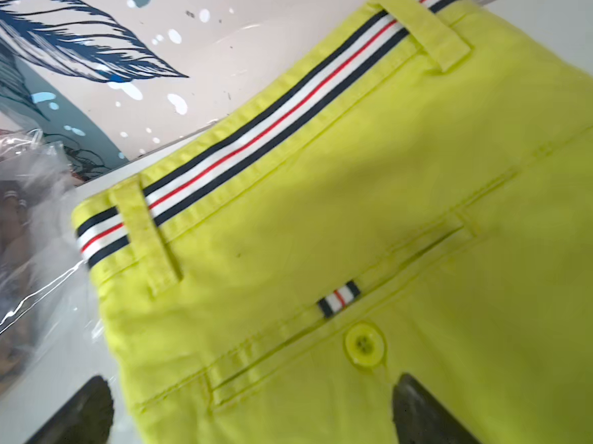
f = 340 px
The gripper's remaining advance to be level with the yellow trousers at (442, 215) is 6.4 centimetres.
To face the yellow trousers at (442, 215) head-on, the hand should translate 8.2 centimetres right and 1.7 centimetres up.
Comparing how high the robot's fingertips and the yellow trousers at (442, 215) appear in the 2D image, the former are lower.
